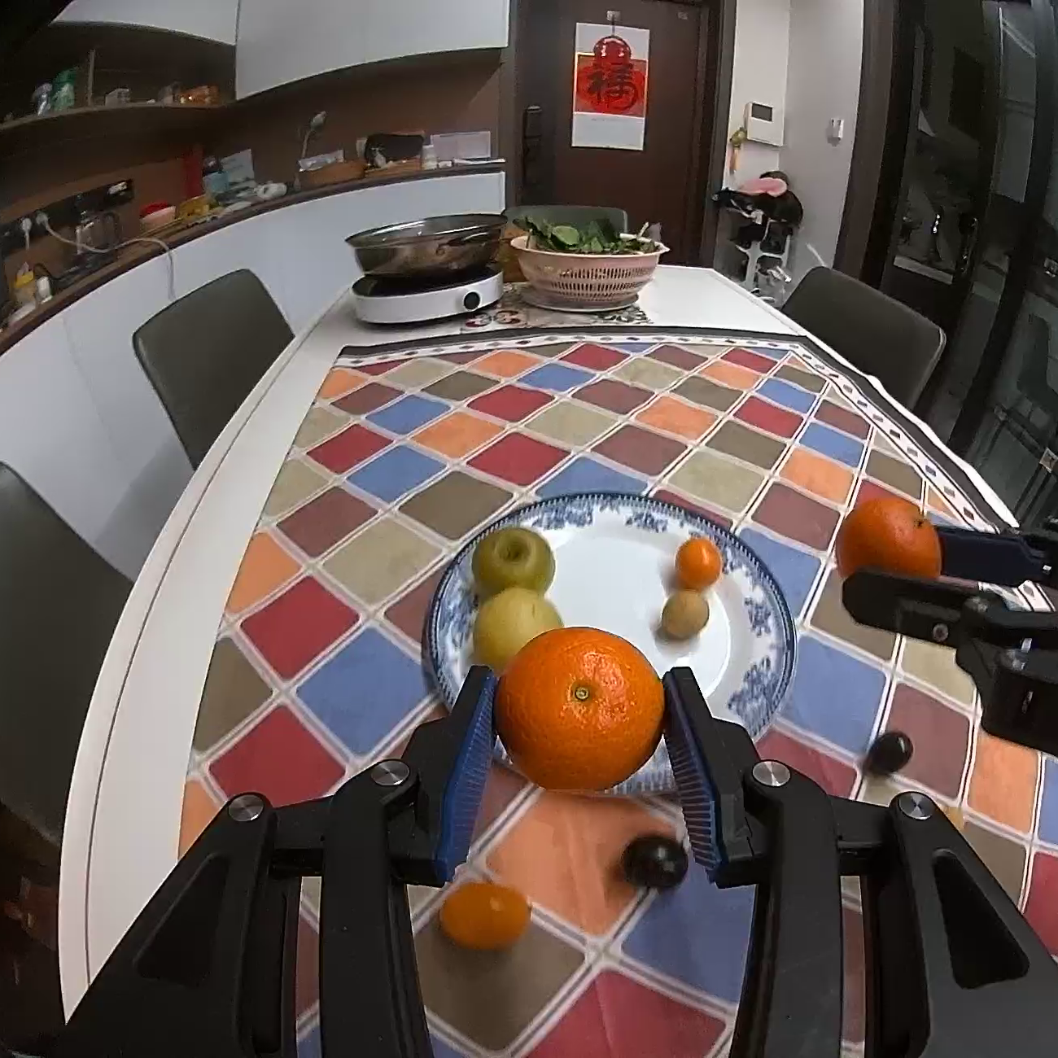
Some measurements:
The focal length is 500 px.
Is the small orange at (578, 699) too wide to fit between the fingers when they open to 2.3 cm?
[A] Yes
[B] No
[A] Yes
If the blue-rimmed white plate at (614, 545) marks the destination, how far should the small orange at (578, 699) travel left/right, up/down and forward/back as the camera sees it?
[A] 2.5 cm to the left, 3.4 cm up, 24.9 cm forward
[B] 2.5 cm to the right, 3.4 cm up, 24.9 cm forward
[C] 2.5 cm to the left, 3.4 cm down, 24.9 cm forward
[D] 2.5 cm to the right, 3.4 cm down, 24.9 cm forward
[B] 2.5 cm to the right, 3.4 cm up, 24.9 cm forward
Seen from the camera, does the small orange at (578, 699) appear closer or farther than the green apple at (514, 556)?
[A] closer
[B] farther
[A] closer
